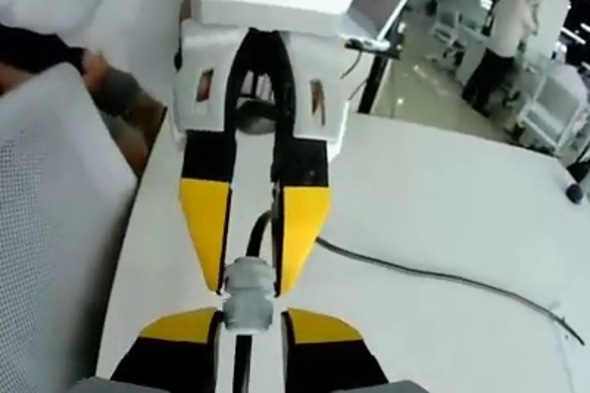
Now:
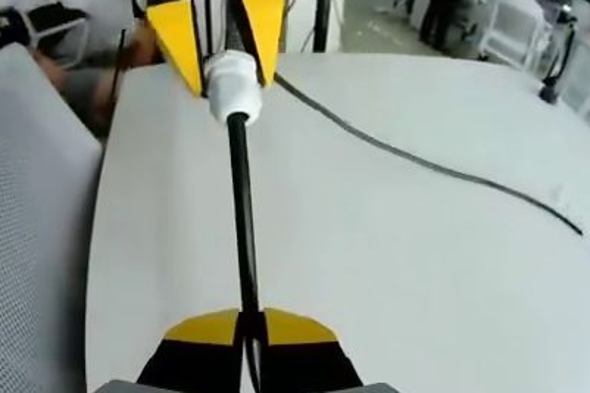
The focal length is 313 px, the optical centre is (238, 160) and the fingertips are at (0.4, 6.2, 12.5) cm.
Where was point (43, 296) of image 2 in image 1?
[64, 320]
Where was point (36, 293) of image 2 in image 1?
[57, 315]
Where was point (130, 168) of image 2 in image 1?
[162, 211]
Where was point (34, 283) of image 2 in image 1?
[56, 310]
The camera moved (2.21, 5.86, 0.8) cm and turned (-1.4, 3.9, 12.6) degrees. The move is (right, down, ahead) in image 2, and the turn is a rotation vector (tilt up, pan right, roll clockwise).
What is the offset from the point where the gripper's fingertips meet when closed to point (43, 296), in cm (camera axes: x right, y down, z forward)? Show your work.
In image 1: (64, 320)
Lens distortion: too large to triangulate
Depth by eye ≈ 19.9 cm
Right of the camera ≈ -15.7 cm
Down from the camera ≈ 10.9 cm
From the fingertips = (right, down, depth) - fingertips = (-15.7, 10.9, 19.9) - (0.4, 6.2, 12.5) = (-16.1, 4.7, 7.4) cm
Between the fingers? no
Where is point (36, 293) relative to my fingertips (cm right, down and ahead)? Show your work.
In image 1: (57, 315)
Lens distortion: too large to triangulate
Depth by eye ≈ 19.5 cm
Right of the camera ≈ -16.1 cm
Down from the camera ≈ 10.6 cm
From the fingertips = (right, down, depth) - fingertips = (-16.1, 10.6, 19.5) - (0.4, 6.2, 12.5) = (-16.5, 4.4, 7.0) cm
Between the fingers? no
